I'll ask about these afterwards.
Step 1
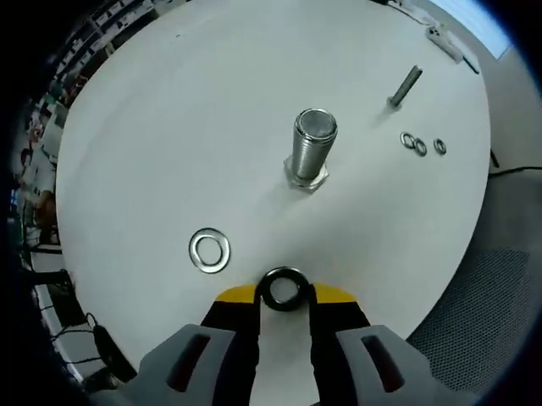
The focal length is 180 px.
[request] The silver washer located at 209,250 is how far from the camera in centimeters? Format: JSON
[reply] {"value_cm": 13.2}
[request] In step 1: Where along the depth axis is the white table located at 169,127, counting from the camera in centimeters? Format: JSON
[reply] {"value_cm": 15.1}
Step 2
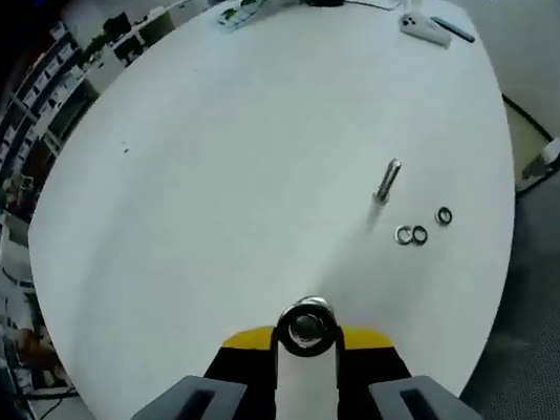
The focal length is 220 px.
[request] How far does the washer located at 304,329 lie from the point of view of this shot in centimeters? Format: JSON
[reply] {"value_cm": 11.9}
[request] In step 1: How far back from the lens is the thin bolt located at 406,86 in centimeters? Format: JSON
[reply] {"value_cm": 11.0}
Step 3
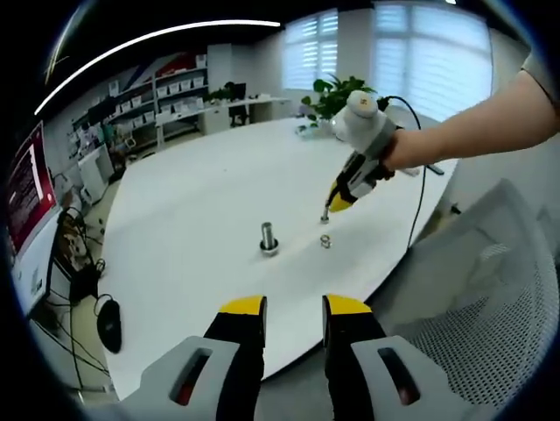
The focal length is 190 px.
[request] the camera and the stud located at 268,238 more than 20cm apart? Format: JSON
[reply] {"value": true}
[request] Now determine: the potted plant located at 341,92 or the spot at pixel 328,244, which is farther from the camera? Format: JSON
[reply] {"value": "potted plant located at 341,92"}
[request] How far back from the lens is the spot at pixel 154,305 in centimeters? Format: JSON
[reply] {"value_cm": 24.3}
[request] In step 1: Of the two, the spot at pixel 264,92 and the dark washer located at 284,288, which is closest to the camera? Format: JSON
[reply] {"value": "dark washer located at 284,288"}
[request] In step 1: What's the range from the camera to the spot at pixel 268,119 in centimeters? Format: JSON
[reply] {"value_cm": 14.6}
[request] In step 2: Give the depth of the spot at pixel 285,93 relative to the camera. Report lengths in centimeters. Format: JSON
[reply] {"value_cm": 29.4}
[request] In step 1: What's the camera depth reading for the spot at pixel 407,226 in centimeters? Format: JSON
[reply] {"value_cm": 12.8}
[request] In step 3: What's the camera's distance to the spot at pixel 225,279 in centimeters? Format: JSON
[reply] {"value_cm": 30.2}
